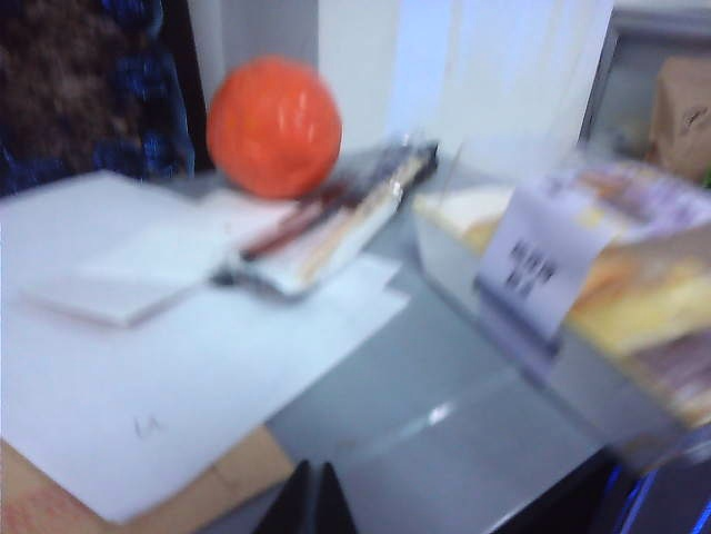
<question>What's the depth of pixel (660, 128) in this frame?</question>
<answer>Approximately 90.7 centimeters</answer>
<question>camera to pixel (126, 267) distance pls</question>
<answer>Approximately 22.1 centimeters</answer>
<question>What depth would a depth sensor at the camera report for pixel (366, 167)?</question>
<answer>Approximately 34.0 centimeters</answer>
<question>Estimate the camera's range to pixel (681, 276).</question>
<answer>Approximately 15.6 centimeters</answer>
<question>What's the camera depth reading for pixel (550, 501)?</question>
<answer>Approximately 14.4 centimeters</answer>
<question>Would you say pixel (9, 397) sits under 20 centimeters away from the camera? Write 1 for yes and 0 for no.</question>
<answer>1</answer>
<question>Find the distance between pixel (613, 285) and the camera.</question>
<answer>Approximately 15.7 centimeters</answer>
